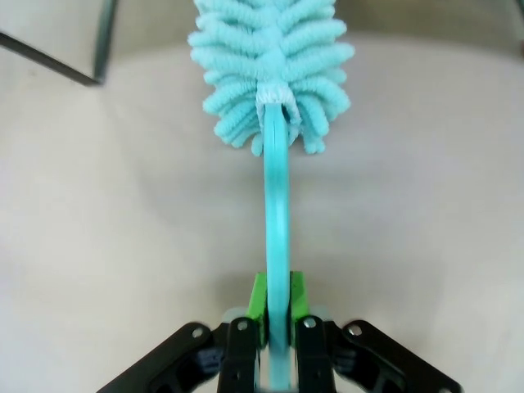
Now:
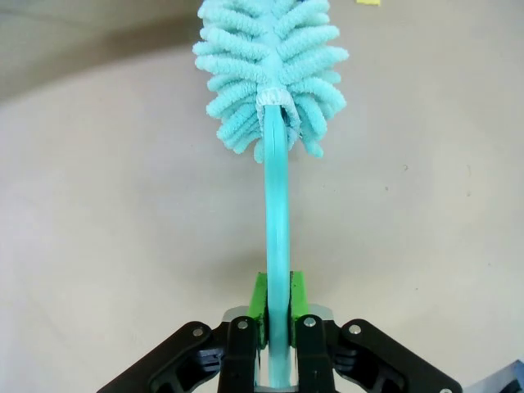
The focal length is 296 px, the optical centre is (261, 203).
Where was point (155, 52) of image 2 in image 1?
[461, 43]
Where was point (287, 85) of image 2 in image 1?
moved
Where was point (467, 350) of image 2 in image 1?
out of view
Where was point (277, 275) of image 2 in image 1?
moved
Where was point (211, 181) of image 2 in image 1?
[514, 191]
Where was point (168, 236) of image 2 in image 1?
[477, 247]
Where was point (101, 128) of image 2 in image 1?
[415, 111]
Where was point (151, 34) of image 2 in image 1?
[450, 22]
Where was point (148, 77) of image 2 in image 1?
[460, 68]
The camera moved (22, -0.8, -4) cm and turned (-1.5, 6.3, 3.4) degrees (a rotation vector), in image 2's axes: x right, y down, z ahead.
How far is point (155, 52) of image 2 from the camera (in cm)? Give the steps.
In image 1: (461, 43)
Lens distortion: too large to triangulate
Estimated depth ≈ 22.2 cm
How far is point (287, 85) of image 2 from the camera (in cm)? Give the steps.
In image 1: it moved, so can't triangulate
Estimated depth ≈ 11.9 cm
